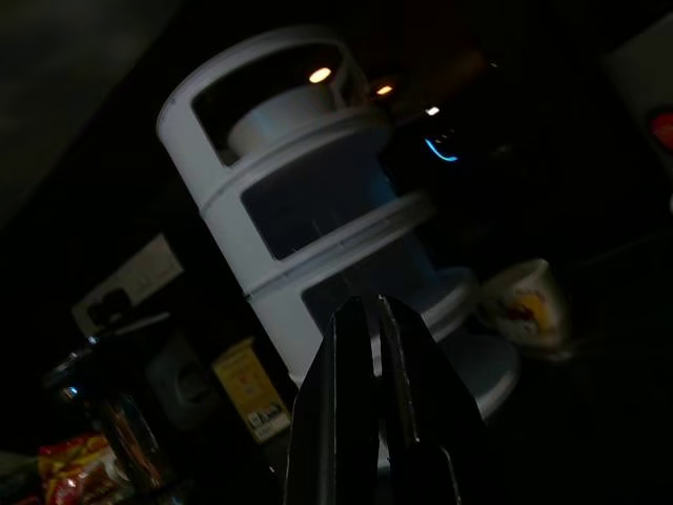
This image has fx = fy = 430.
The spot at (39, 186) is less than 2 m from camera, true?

yes

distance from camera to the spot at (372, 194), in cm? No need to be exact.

55 cm

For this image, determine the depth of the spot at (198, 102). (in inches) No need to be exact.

17 in

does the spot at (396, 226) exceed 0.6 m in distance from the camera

no

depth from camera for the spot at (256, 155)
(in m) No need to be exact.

0.39 m

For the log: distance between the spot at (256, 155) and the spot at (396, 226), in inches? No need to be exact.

6 in

